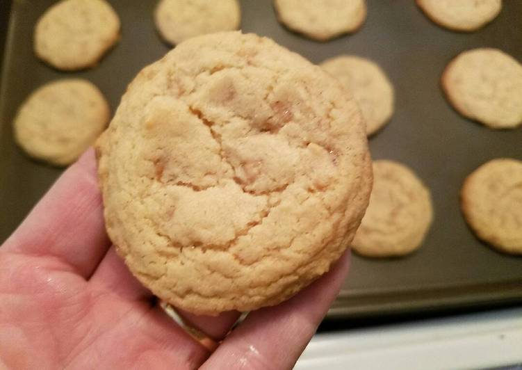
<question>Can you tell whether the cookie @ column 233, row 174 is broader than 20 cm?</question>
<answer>nope</answer>
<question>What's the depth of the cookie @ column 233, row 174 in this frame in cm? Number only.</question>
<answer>19.2</answer>
